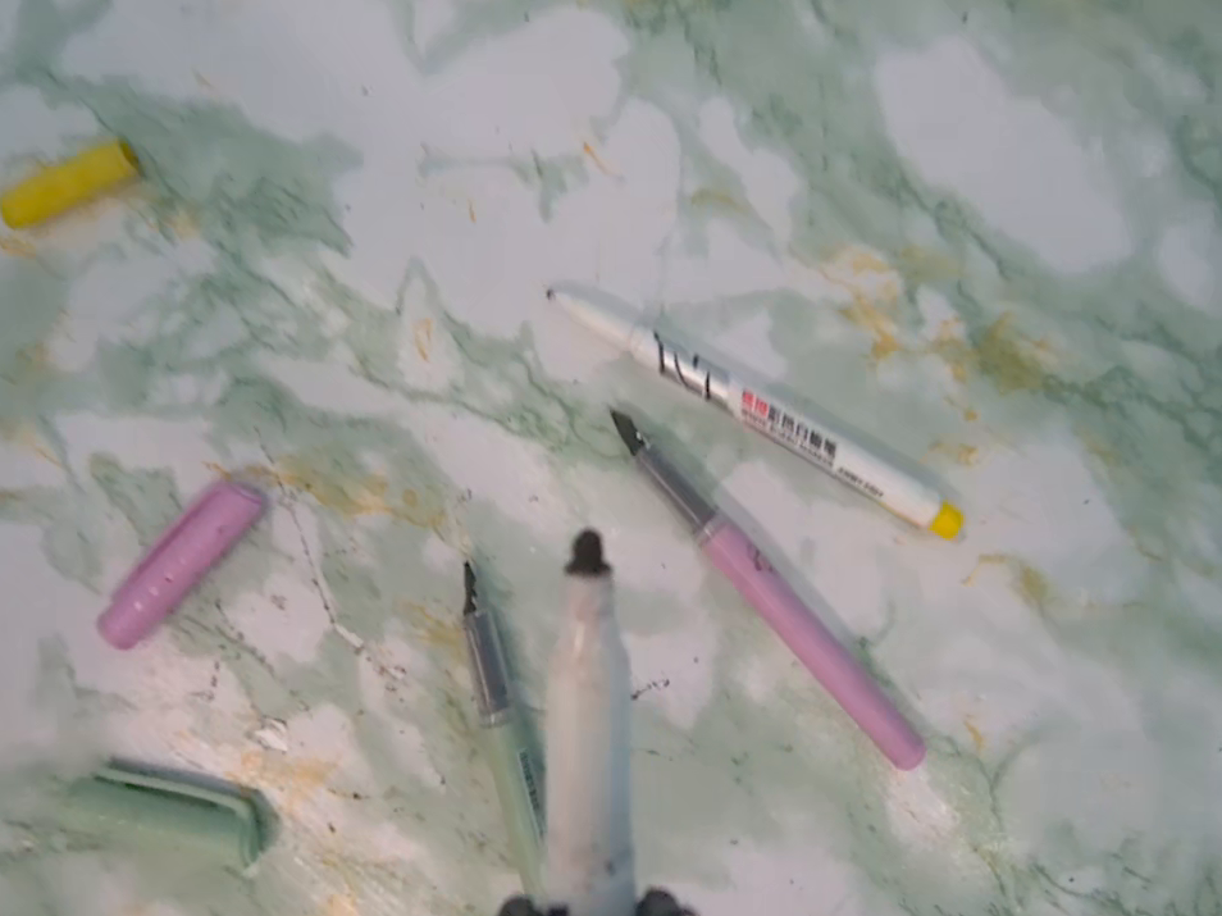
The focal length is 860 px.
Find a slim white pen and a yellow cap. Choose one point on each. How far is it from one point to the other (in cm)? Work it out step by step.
Slim white pen: at (767, 413), depth: about 24.2 cm
Yellow cap: at (101, 167), depth: about 25.5 cm
Offset across the image: about 20.7 cm
Depth offset = 25.5 - 24.2 = 1.3 cm
Straight-line distance = sqrt(offset across the image^2 + depth offset^2) = sqrt(20.7^2 + 1.3^2) = 20.7 cm
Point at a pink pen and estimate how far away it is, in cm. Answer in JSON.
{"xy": [733, 551], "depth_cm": 23.5}
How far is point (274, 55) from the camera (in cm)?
25.9
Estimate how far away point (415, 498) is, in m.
0.25
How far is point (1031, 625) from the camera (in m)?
0.23
